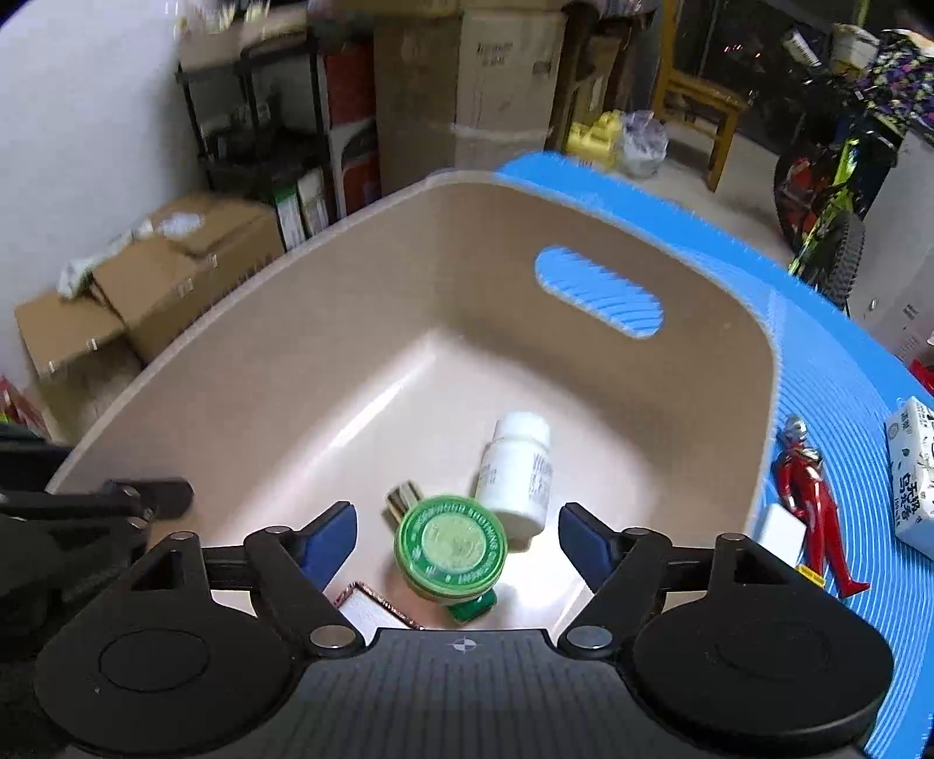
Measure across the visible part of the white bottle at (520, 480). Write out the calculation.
True span ≈ 4.0 cm
Edges: (476, 474), (550, 485)
Span in pixels = √((550 - 476)² + (485 - 474)²) = 75 px
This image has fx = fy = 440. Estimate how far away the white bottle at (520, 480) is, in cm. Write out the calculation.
Depth = focal length · true span / span in pixels = 440 · 4.0 / 75 = 23.5 cm
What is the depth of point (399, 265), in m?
0.240
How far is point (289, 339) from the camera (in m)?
0.201
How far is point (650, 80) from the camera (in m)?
1.329
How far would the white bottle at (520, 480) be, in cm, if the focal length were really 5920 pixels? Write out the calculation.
Depth = focal length · true span / span in pixels = 5920 · 4.0 / 75 = 315.7 cm
